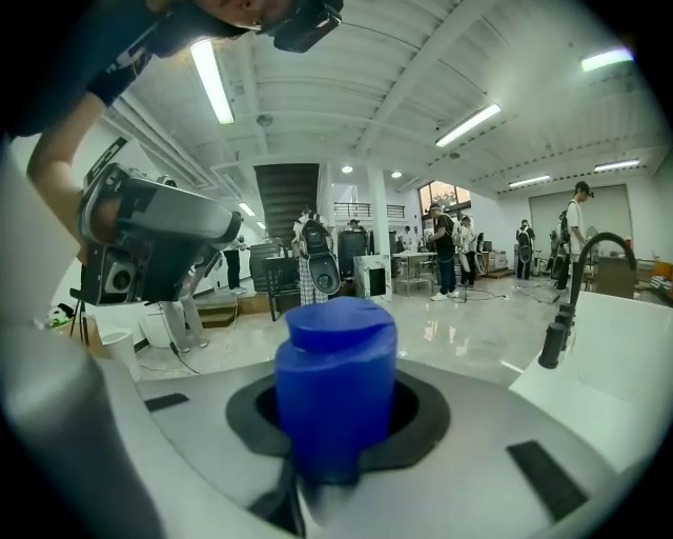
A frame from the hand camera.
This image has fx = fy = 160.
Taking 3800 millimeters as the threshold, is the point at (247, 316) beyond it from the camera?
nope

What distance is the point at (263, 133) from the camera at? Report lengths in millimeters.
1773 millimeters

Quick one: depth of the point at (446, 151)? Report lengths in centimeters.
245.9 centimeters

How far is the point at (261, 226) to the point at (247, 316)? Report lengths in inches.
145.1 inches

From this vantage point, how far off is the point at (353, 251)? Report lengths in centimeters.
308.3 centimeters

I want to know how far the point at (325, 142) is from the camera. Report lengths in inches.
93.7 inches

